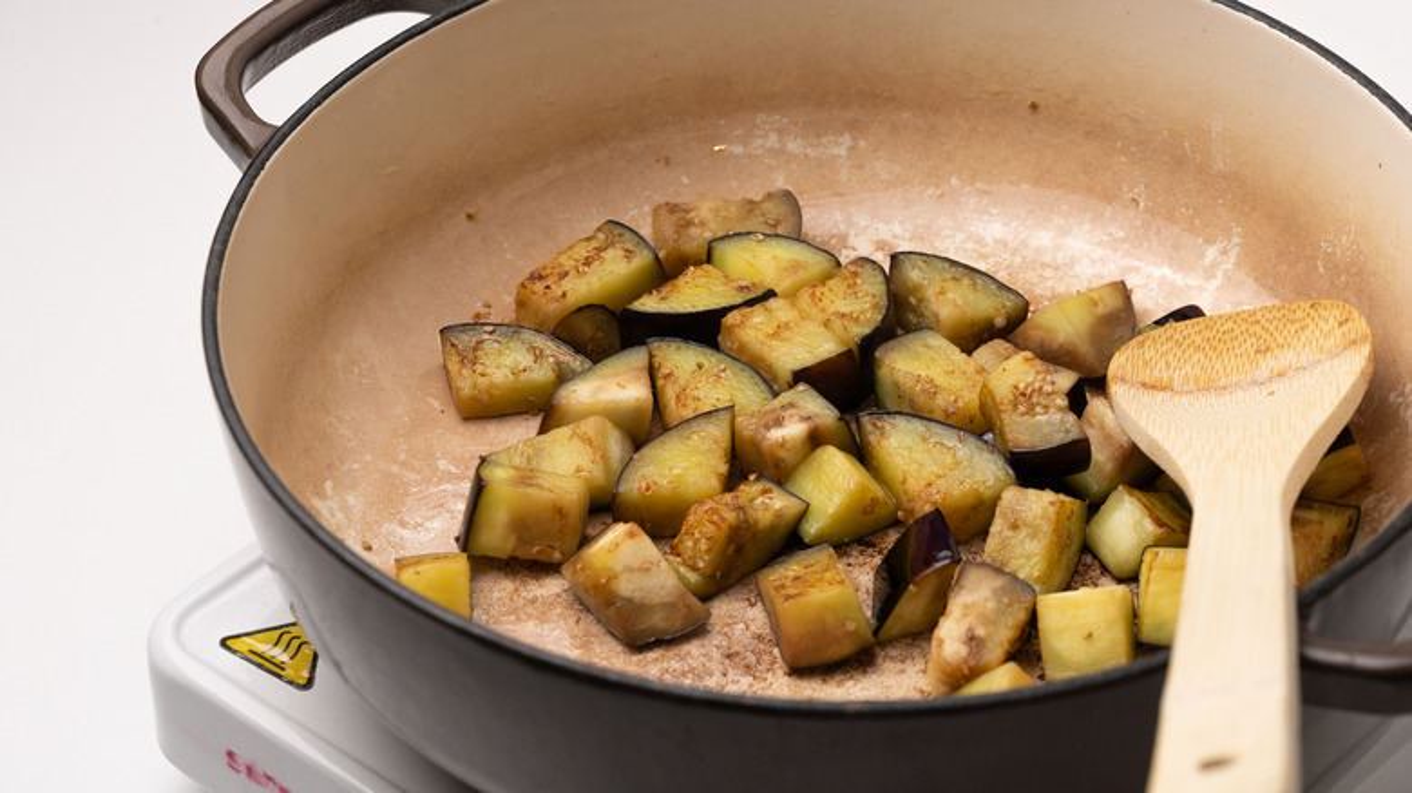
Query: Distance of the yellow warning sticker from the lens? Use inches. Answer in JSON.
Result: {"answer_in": 20.0}
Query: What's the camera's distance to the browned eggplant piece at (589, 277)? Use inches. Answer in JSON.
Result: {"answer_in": 21.9}
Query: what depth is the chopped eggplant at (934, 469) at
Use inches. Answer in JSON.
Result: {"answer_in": 19.8}
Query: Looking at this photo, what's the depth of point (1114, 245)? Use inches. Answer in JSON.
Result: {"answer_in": 23.2}
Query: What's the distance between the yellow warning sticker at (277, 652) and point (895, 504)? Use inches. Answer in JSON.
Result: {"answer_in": 5.5}
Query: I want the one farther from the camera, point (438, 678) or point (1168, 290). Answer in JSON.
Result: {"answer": "point (1168, 290)"}
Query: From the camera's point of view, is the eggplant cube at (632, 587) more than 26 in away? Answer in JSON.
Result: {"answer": false}
